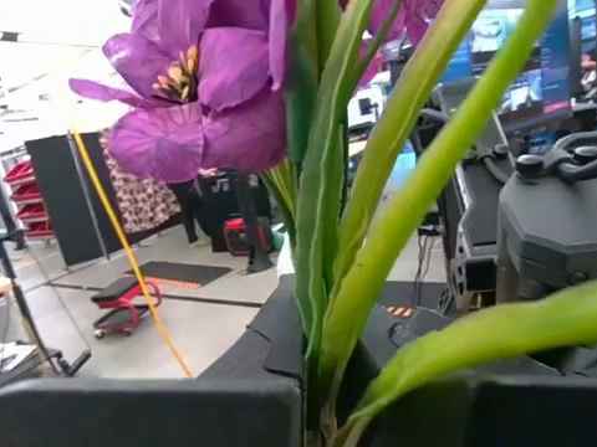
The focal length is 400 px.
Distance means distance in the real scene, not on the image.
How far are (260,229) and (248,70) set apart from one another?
13.008 feet

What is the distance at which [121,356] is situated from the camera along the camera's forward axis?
8.846ft

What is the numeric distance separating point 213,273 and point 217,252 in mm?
679

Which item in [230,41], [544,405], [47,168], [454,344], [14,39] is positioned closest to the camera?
[544,405]

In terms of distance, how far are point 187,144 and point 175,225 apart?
21.548ft

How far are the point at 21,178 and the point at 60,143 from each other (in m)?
0.61

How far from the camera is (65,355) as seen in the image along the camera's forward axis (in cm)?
280.6

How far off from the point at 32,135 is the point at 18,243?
2.59m

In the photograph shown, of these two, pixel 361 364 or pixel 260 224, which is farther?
pixel 260 224

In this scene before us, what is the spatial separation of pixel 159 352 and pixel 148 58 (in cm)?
288.9

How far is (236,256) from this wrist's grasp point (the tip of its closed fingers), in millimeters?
4411

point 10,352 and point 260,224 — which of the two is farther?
point 260,224

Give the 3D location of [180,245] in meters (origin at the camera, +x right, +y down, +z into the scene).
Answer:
(-1.576, 0.290, 5.316)

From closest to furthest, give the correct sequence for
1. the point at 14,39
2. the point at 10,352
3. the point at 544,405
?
the point at 544,405 < the point at 10,352 < the point at 14,39

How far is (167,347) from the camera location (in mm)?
2746

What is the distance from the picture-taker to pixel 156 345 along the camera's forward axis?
2776 millimetres

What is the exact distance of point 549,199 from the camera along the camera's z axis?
18.0 centimetres

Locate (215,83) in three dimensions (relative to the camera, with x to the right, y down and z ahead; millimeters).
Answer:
(-18, -31, 88)

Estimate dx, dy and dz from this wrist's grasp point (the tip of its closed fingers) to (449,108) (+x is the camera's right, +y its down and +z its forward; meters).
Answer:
(0.127, -0.121, 0.250)

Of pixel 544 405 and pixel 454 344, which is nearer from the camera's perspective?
pixel 544 405

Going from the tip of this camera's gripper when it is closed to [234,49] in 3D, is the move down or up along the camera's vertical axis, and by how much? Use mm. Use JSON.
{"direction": "up", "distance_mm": 59}

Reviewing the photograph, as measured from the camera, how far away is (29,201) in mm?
4747

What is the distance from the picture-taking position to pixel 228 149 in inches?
3.47

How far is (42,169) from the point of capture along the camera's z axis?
4627 mm

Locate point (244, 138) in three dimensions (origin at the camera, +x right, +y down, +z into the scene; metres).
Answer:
(-0.012, -0.019, 0.088)

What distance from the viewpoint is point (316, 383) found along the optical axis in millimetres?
76

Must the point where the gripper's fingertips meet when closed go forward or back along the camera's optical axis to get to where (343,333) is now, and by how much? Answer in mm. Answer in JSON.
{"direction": "back", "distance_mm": 36}
